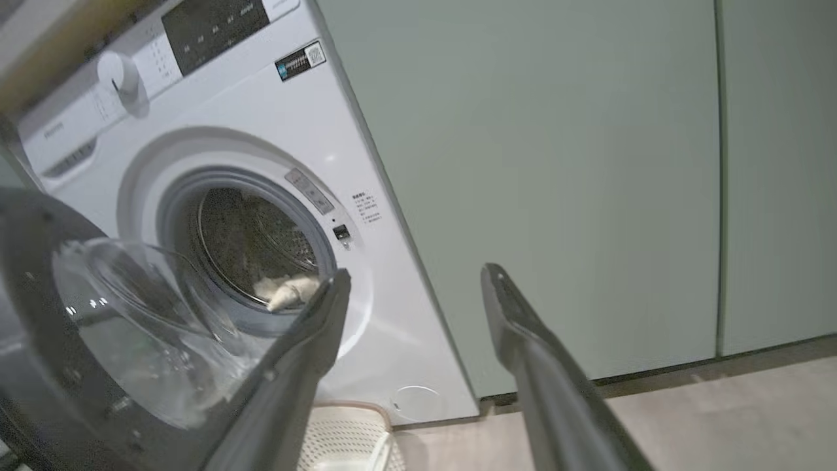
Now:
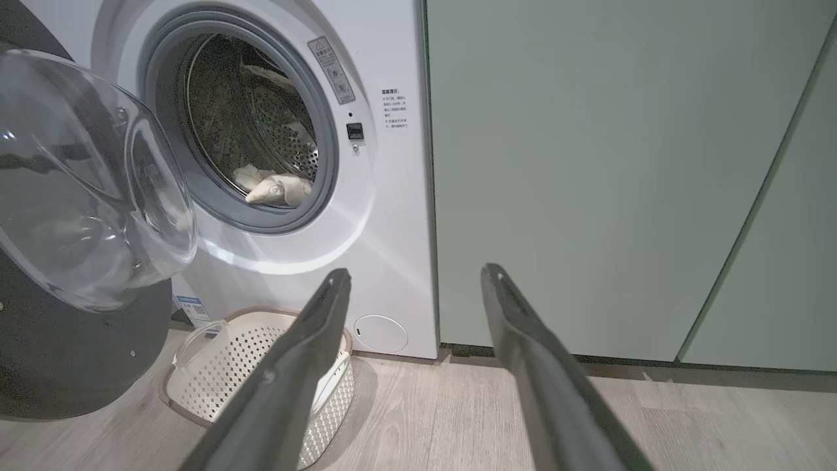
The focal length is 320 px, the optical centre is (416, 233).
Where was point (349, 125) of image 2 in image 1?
[335, 229]
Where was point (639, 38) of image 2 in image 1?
[547, 93]
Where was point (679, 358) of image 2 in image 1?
[720, 352]
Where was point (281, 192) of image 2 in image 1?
[296, 294]
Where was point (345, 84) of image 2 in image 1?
[322, 198]
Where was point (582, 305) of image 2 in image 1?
[598, 327]
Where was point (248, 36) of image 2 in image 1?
[236, 184]
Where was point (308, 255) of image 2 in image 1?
hidden
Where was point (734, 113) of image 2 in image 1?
[660, 122]
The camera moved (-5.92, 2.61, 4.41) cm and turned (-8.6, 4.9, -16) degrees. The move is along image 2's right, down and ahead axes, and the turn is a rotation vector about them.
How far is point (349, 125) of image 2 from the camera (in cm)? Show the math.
Same point in image 1: (335, 229)
Lens distortion: small
With the camera's turn undone = (335, 229) rotated by (8.6, -4.9, 16) degrees = (315, 153)
Disparity in x = 315 − 349 = -34 px
Pixels from centre = 315 − 416 = -101 px
Depth = (focal length × move right − pixels from centre × move ahead) ÷ disparity = (320 × (-5.92) − (-101) × 4.41) ÷ (-34) = (-1894.4 − (-445.41)) ÷ (-34) = -1448.99 ÷ (-34) = 42.6 cm
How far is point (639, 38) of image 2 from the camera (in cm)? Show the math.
Same point in image 1: (547, 93)
Lens distortion: too large to triangulate
Depth by eye ≈ 32.0 cm
